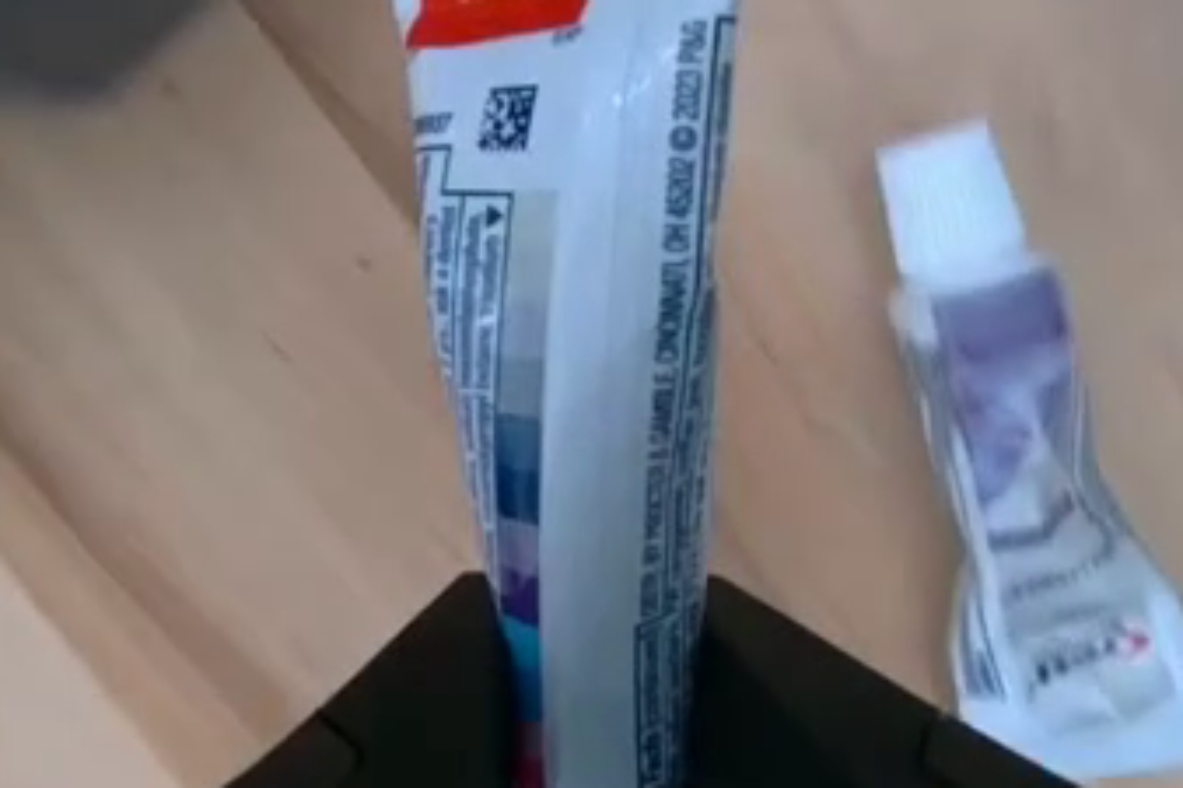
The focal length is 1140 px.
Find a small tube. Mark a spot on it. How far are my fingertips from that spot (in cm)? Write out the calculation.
Where the fingertips would meet: pixel (598, 638), depth ≈ 11.0 cm
Small tube: pixel (1079, 653), depth ≈ 16.2 cm
Ahead = object depth - fingertip depth = 16.2 - 11.0 = 5.2 cm
Right of the fingertips ≈ 7.4 cm
Down from the fingertips ≈ 1.2 cm
Straight-line distance = √(ahead² + right² + down²) = √(5.2² + 7.4² + 1.2²) = 9.1 cm
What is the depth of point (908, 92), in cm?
16.7
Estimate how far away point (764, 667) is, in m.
0.082
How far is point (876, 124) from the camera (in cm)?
16.8
